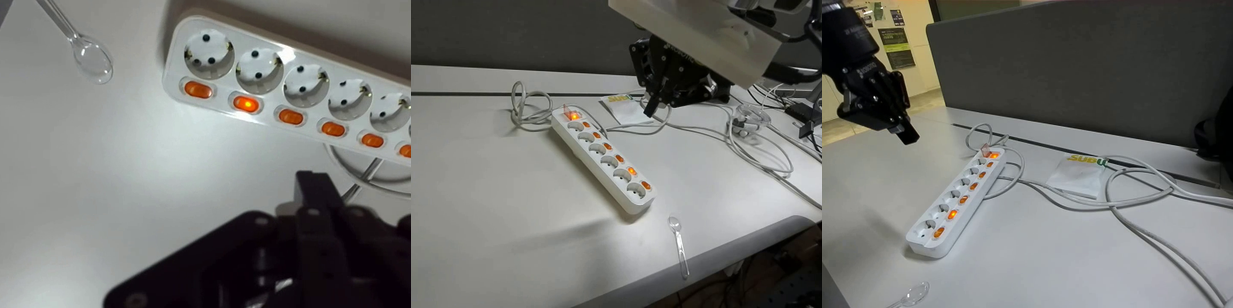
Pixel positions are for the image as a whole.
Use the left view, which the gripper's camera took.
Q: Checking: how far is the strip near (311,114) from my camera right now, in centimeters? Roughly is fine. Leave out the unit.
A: 32
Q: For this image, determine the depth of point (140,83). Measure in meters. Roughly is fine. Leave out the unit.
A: 0.34
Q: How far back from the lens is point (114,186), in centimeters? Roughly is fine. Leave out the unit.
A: 40
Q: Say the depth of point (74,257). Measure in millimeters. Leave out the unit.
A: 446
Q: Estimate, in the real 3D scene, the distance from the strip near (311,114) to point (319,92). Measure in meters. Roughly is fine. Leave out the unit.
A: 0.02
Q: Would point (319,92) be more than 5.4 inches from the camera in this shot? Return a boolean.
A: true
